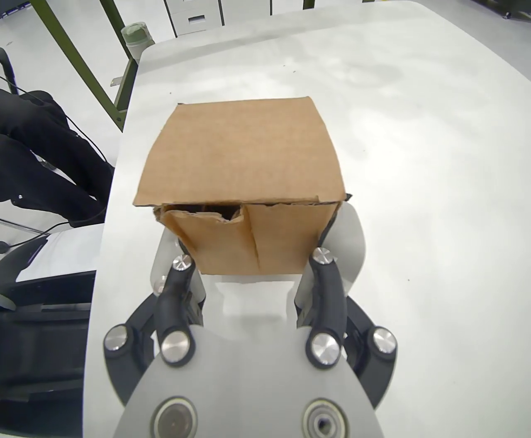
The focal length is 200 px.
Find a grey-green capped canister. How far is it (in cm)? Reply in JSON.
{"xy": [137, 36], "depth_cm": 56.4}
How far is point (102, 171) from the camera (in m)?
0.700
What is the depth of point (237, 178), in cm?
7.4
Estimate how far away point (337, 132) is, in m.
0.217
